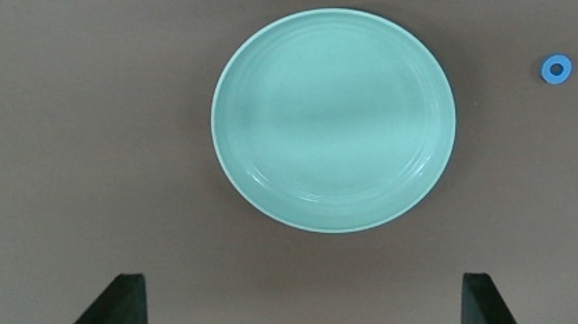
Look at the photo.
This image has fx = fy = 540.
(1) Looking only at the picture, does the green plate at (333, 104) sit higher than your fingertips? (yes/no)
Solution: Yes.
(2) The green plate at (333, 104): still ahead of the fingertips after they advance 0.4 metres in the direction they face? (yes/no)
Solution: no
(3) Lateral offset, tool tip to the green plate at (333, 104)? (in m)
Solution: 0.004 metres to the right, roughly.
